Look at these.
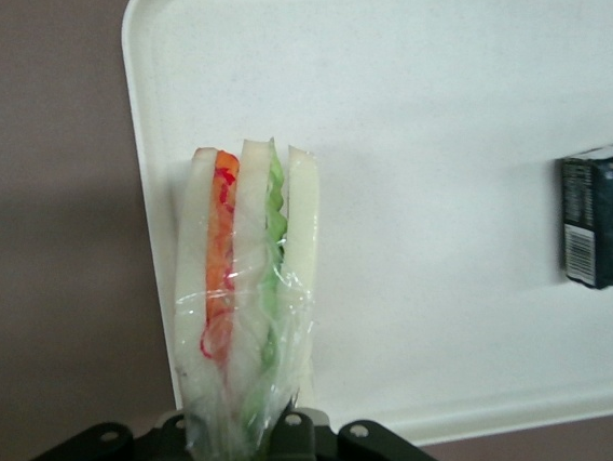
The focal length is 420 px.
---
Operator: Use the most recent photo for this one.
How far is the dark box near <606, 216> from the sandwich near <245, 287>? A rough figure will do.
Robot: roughly 8 inches
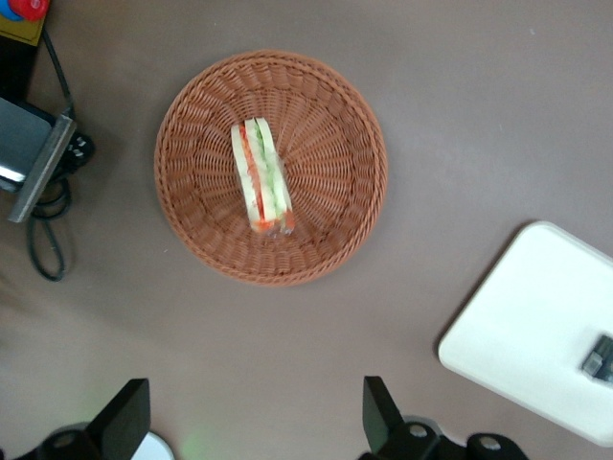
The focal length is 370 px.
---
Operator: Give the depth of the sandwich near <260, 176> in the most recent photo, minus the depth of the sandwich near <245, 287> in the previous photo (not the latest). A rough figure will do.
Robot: 12 inches
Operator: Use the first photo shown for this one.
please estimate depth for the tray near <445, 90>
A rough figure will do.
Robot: roughly 9 inches
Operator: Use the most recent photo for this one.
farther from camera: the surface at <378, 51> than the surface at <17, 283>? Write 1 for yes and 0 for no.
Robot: 0
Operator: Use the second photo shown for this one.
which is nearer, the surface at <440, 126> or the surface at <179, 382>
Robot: the surface at <440, 126>
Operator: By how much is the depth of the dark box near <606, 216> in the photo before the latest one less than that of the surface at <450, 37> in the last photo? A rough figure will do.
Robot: 10 inches
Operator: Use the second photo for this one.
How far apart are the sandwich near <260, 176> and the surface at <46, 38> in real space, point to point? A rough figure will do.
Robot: roughly 13 inches
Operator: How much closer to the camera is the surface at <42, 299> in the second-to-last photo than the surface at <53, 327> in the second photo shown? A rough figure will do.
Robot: 15 inches
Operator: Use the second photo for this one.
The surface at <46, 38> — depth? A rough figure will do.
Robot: roughly 19 inches
